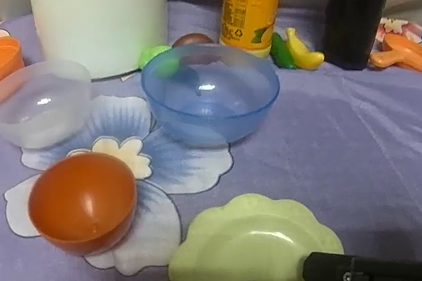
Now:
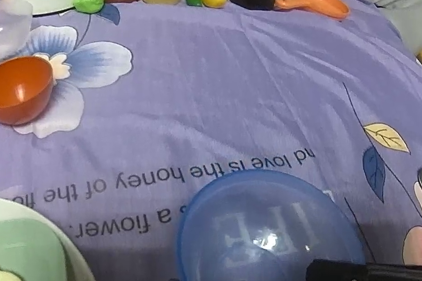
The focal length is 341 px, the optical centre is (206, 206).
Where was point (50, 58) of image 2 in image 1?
[121, 146]
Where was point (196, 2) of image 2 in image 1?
[288, 63]
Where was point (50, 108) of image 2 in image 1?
[134, 229]
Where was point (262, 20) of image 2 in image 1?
[364, 85]
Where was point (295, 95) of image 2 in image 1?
[421, 188]
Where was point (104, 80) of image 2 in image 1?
[200, 181]
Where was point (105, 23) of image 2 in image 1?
[184, 93]
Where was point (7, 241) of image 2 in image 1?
out of view
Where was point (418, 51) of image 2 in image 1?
out of view
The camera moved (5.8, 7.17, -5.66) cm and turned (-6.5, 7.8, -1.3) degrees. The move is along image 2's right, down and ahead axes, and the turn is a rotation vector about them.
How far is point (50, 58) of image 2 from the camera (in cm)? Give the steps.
In image 1: (121, 146)
Lens distortion: too large to triangulate
Depth by eye ~ 29.4 cm
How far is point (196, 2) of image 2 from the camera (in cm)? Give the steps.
In image 1: (288, 63)
Lens distortion: too large to triangulate
Depth by eye ~ 38.0 cm
